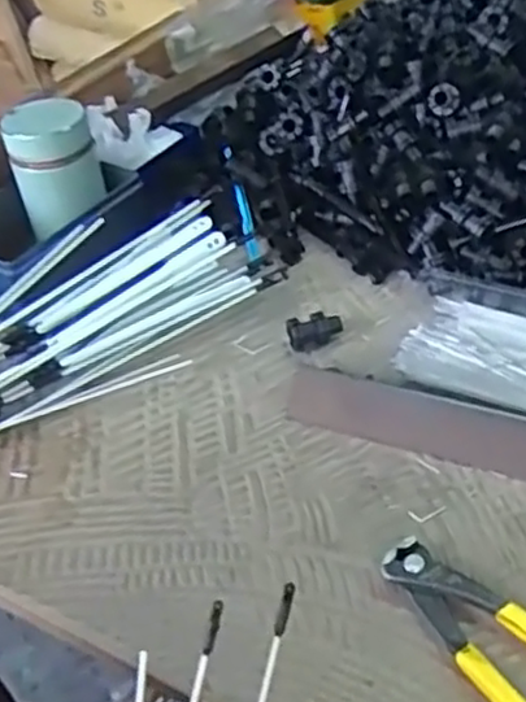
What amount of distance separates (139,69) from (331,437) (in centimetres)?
43.9

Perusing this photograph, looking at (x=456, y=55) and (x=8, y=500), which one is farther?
(x=456, y=55)

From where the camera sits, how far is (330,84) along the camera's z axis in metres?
0.71

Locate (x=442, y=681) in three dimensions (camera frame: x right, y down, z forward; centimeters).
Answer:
(8.5, 15.7, 39.2)

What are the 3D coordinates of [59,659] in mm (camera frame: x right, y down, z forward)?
(-319, 486, 1338)

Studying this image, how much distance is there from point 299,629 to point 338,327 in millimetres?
230

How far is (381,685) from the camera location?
39.5cm

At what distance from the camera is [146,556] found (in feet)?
1.53

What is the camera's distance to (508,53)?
638 mm

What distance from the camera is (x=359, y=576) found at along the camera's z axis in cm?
44.1

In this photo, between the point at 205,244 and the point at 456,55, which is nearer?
the point at 205,244

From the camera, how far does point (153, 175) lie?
71.2 centimetres

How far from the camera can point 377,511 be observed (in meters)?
0.47

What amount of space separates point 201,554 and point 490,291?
27.7cm

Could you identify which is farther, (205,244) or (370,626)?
(205,244)

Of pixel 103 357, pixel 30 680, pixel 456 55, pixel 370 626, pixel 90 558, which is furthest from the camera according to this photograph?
pixel 30 680

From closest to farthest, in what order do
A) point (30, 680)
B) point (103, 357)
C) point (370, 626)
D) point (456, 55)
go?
point (370, 626)
point (103, 357)
point (456, 55)
point (30, 680)

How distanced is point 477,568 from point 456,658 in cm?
5.7

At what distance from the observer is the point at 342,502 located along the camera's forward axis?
479mm

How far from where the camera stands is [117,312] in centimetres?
57.6

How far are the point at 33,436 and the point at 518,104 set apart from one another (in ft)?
1.44

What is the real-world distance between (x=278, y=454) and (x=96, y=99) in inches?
16.07

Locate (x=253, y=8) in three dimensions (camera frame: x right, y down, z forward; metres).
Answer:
(-0.009, -0.369, 0.885)
